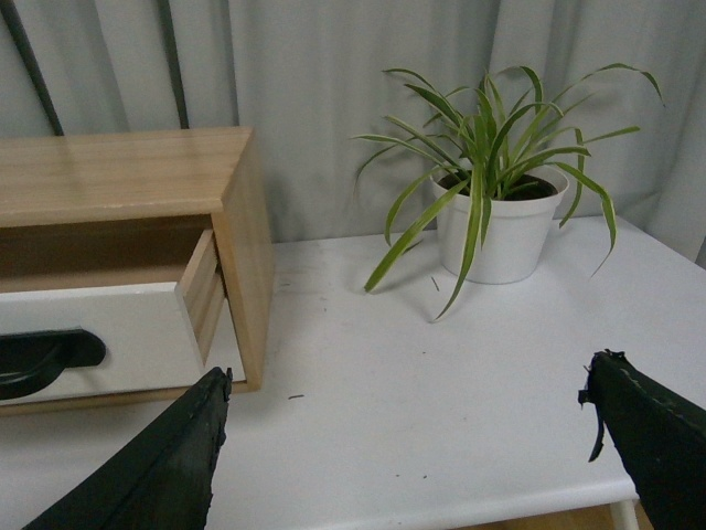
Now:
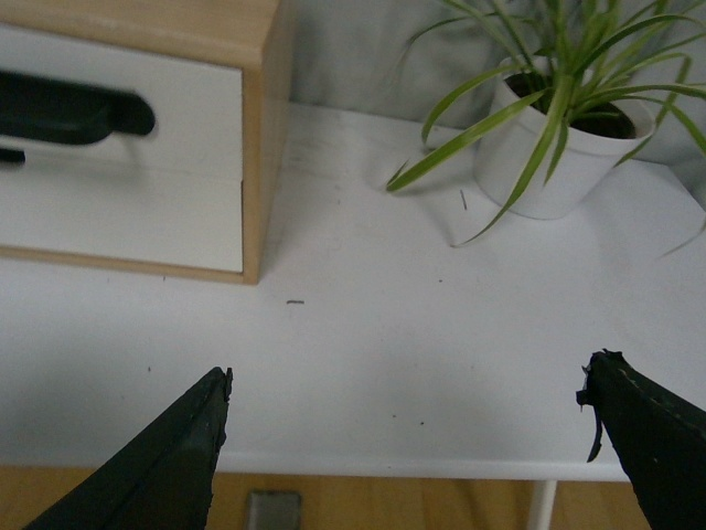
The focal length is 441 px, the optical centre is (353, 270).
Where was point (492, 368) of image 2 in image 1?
[485, 416]
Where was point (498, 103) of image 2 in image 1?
[435, 199]
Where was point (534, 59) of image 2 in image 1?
[459, 161]
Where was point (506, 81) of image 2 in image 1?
[439, 181]
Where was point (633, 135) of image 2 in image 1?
[554, 193]
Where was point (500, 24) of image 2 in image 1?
[422, 144]
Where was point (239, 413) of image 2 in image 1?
[255, 500]
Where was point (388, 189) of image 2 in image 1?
[366, 289]
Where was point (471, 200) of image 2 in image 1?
[442, 282]
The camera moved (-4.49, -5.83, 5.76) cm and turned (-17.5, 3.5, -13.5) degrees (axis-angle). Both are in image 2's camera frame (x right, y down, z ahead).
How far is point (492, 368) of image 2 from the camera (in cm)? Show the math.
In image 1: (485, 416)
Lens distortion: small
Corrected for the turn = (485, 416) rotated by (17.5, -3.5, 13.5) degrees = (430, 298)
Shift in y = 298 − 368 = -70 px
Pixels from centre = 298 − 270 = 28 px
Depth = (focal length × move down − pixels from centre × move ahead) / shift = (441 × (-5.83) − 28 × 5.76) / (-70) = (-2571.03 − 161.28) / (-70) = -2732.31 / (-70) = 39.0 cm
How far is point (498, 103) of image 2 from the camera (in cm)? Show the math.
In image 1: (435, 199)
Lens distortion: small
Corrected for the turn = (435, 199) rotated by (17.5, -3.5, 13.5) degrees = (446, 73)
Shift in x = 446 − 498 = -52 px
Pixels from centre = 446 − 353 = 93 px
Depth = (focal length × move right − pixels from centre × move ahead) / shift = (441 × (-4.49) − 93 × 5.76) / (-52) = (-1980.09 − 535.68) / (-52) = -2515.77 / (-52) = 48.4 cm
